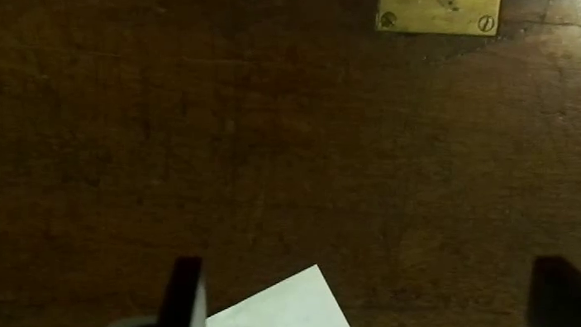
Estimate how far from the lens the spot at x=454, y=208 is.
~17 inches.
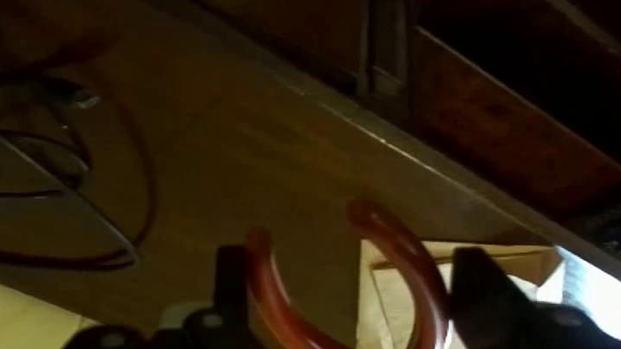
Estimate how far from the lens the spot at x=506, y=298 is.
~5 inches.
